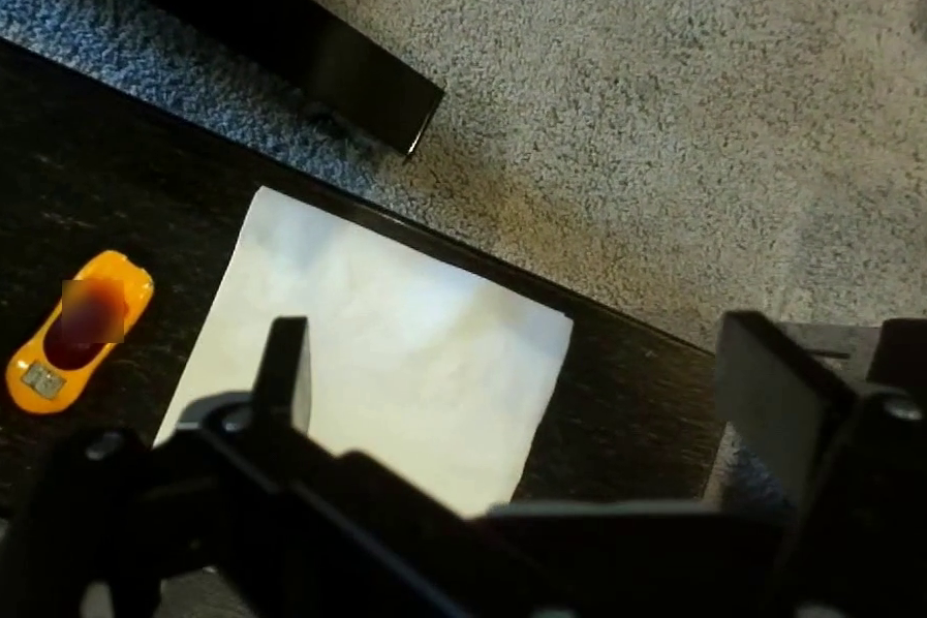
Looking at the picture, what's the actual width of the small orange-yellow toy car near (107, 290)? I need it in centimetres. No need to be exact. 3 centimetres
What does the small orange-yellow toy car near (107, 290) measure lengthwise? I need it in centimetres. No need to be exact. 7 centimetres
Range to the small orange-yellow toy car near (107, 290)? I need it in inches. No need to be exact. 13 inches
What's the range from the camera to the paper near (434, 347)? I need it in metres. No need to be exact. 0.36 metres
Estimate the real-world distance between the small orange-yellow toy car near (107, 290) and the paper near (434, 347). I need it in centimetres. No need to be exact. 15 centimetres
